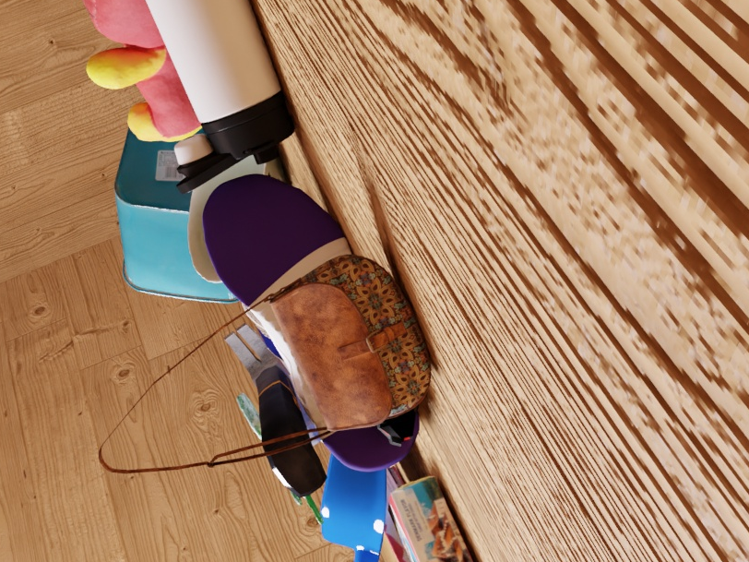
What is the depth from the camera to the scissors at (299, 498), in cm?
67.4
